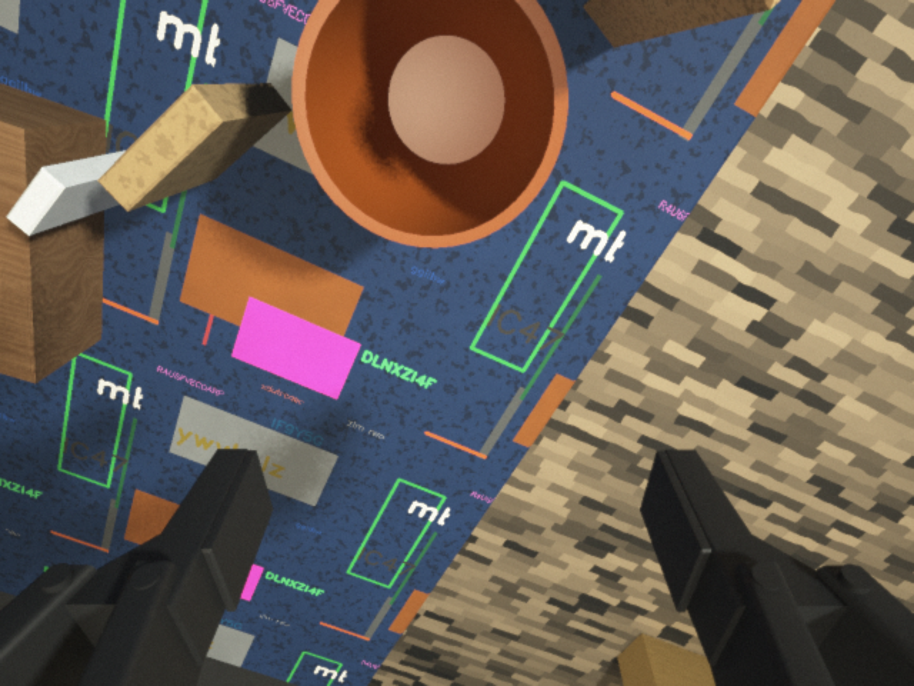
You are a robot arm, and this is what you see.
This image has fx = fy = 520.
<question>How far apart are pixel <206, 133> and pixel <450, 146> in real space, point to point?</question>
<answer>8.7 cm</answer>
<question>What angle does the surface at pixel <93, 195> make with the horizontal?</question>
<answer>90°</answer>
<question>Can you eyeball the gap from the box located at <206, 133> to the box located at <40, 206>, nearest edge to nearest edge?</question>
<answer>1.3 cm</answer>
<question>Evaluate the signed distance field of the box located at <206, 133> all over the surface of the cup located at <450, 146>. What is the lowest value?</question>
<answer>2.4 cm</answer>
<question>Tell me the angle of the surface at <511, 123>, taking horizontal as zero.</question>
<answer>77°</answer>
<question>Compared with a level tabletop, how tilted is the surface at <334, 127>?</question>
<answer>83°</answer>
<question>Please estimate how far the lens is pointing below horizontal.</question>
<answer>63°</answer>
